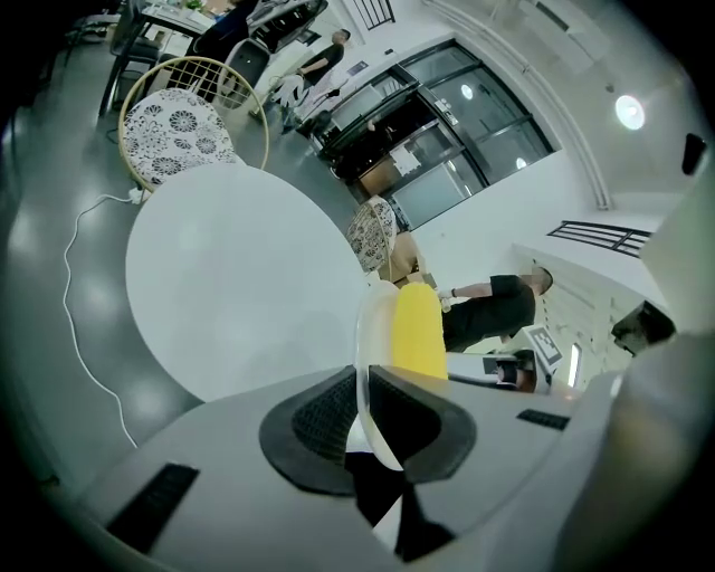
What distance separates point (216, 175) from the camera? 8.2 inches.
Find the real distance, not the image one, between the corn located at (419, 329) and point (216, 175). 15.0 inches.
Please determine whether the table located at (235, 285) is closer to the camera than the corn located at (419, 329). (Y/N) N.
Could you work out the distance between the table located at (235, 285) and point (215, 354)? 3.5 inches.
